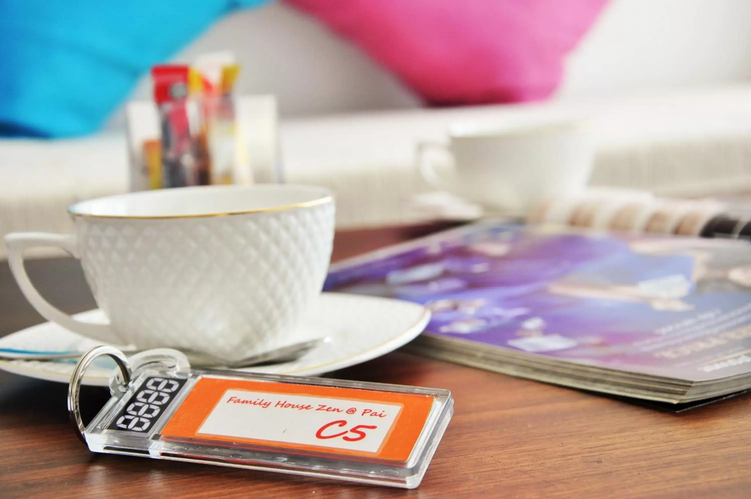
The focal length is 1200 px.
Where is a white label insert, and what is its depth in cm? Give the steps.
Pixel: (301, 420)
Edges: (209, 414), (393, 424)
Apparent span = √((393 - 209)² + (424 - 414)²) = 184 px
Physical span ≈ 5.0 cm
Distance = focal length × physical span / apparent span = 1200 × 5.0 / 184 = 32.6 cm
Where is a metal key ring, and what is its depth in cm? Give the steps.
Pixel: (79, 378)
Edges: (70, 421), (113, 346)
Apparent span = √((113 - 70)² + (421 - 346)²) = 86 px
Physical span ≈ 2.4 cm
Distance = focal length × physical span / apparent span = 1200 × 2.4 / 86 = 33.5 cm
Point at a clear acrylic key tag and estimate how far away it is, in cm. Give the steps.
Pixel: (263, 418)
Edges: (68, 397), (441, 437)
Apparent span = √((441 - 68)² + (437 - 397)²) = 375 px
Physical span ≈ 10.3 cm
Distance = focal length × physical span / apparent span = 1200 × 10.3 / 375 = 33.0 cm
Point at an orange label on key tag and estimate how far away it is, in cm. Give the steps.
Pixel: (303, 416)
Edges: (176, 412), (424, 425)
Apparent span = √((424 - 176)² + (425 - 412)²) = 248 px
Physical span ≈ 6.8 cm
Distance = focal length × physical span / apparent span = 1200 × 6.8 / 248 = 32.9 cm
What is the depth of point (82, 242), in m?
0.396
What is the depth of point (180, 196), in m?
0.447
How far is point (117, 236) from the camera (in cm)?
38.2
